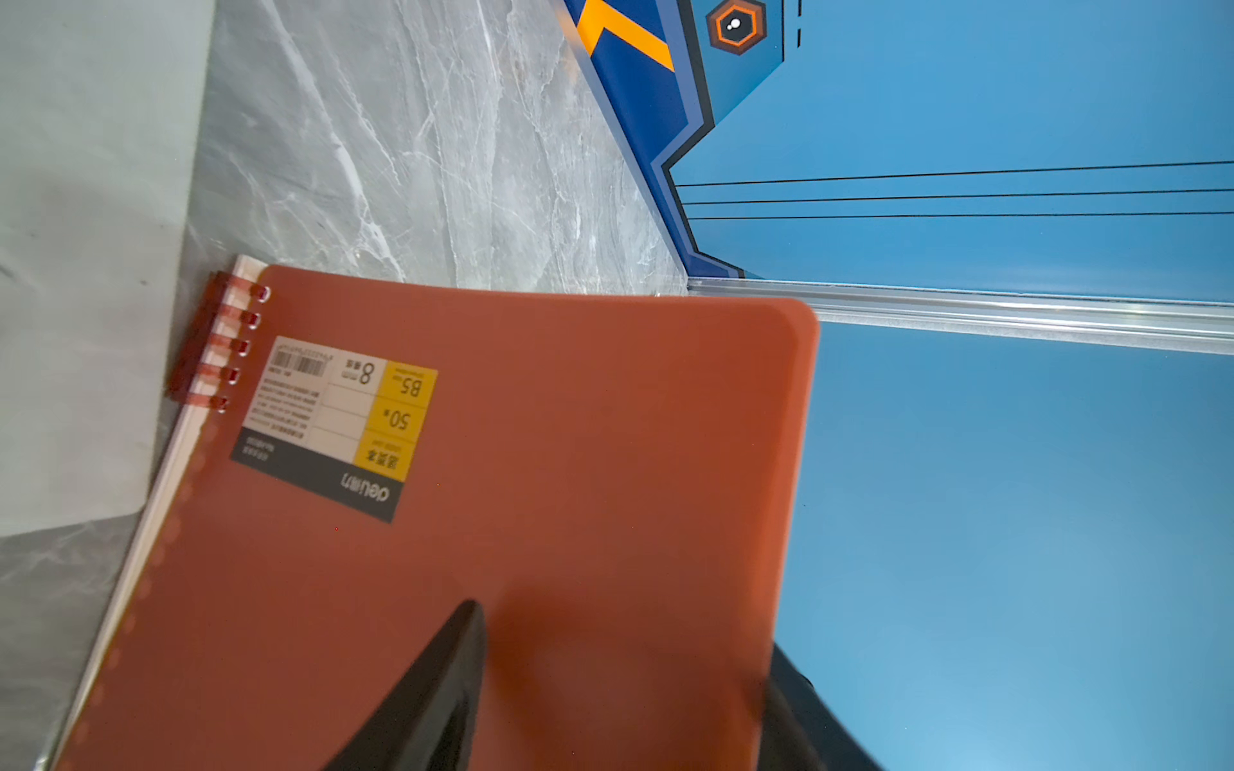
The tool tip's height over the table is fifteen centimetres.
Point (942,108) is twenty-six centimetres above the table.
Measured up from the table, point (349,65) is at zero centimetres.
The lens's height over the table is nineteen centimetres.
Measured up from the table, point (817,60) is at seventeen centimetres.
